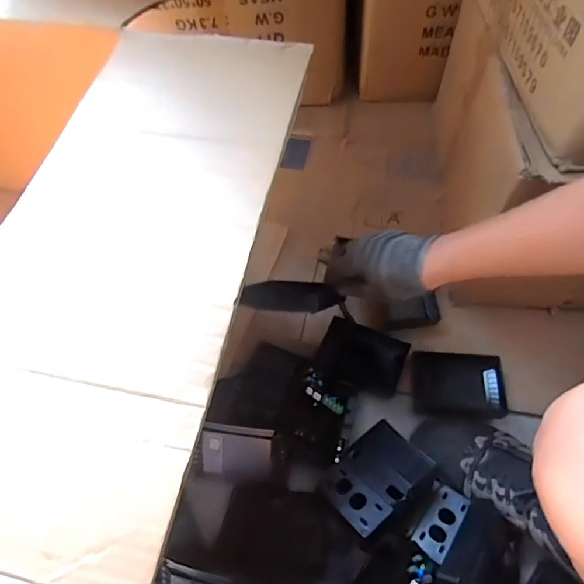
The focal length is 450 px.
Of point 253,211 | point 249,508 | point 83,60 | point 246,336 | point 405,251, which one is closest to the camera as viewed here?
point 253,211

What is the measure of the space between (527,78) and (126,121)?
0.432 m

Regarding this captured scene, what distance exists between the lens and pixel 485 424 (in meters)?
0.614

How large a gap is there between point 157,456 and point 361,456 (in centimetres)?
33.0

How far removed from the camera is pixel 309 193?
0.870 m

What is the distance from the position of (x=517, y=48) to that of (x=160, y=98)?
0.403 m

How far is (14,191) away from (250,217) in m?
0.752

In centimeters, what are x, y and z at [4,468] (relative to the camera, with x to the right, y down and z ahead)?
(-18.9, 11.6, 29.5)

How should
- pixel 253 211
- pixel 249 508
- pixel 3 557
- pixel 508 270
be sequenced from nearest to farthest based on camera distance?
pixel 3 557 → pixel 253 211 → pixel 508 270 → pixel 249 508

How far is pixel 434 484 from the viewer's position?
0.571m

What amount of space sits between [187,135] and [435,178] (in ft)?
1.770

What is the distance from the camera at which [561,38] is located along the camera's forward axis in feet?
1.409

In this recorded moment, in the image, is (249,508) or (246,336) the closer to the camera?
(249,508)

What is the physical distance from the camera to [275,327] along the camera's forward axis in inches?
26.10

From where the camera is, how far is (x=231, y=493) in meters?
0.597

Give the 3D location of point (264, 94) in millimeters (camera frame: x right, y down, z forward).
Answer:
(-28, -199, 454)

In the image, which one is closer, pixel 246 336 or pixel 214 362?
pixel 214 362

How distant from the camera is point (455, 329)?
70.8 centimetres

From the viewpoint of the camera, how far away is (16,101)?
2.751ft

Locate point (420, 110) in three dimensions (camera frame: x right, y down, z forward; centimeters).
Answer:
(27.2, -38.5, 95.4)

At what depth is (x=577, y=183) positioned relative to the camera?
375mm

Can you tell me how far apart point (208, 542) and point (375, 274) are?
1.283 feet

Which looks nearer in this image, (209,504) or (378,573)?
(378,573)
